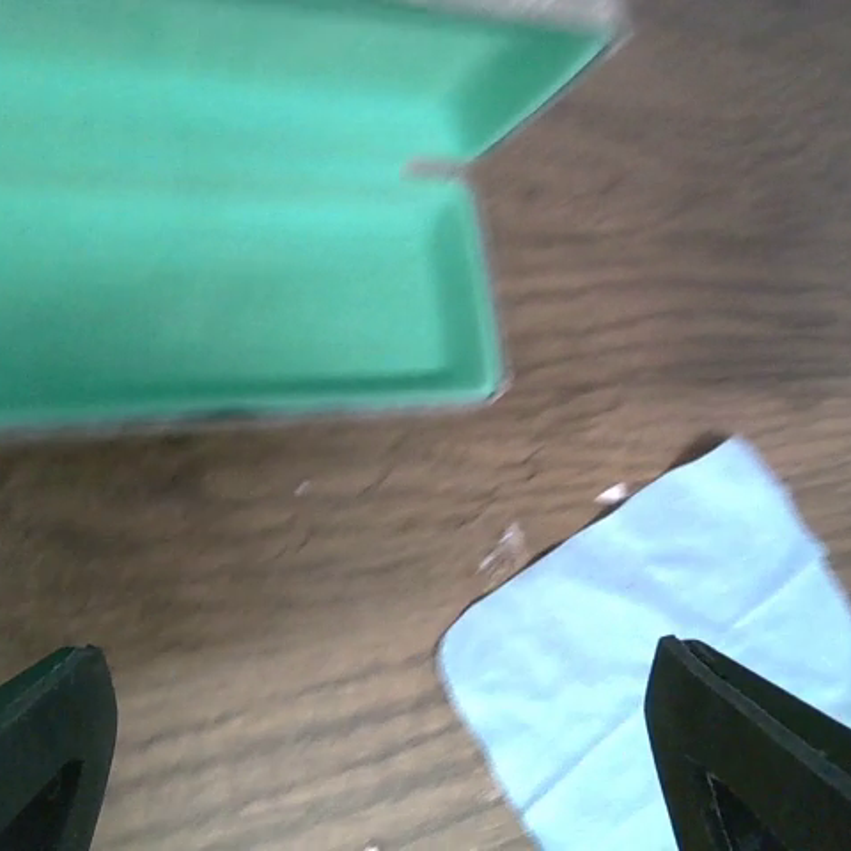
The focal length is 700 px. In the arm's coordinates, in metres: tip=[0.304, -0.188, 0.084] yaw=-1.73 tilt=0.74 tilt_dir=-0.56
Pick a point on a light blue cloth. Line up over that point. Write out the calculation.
Light blue cloth: at (711, 557)
Going straight down, the gripper lands at: (275, 649)
Gap right in the picture ≈ 0.135 m
Gap up in the picture ≈ 0.023 m
Picture right, in the arm's axes = (cos(yaw), sin(yaw)) = (cos(-1.73), sin(-1.73)) = (-0.159, -0.987)
Picture up, in the arm's axes = (-sin(yaw), cos(yaw)) = (0.987, -0.159)
Move = gap right × picture right + gap up × picture up = 0.135 × (-0.159, -0.987) + 0.023 × (0.987, -0.159) = (0.001, -0.137) m
Goal = tip + move = (0.304, -0.188) + (0.001, -0.137) = (0.305, -0.325) m
Length of the move = √(0.001² + (-0.137)²) = 0.137 m
Lined up to begin with (within 0.02 m)? 0.137 ≥ 0.02, so no
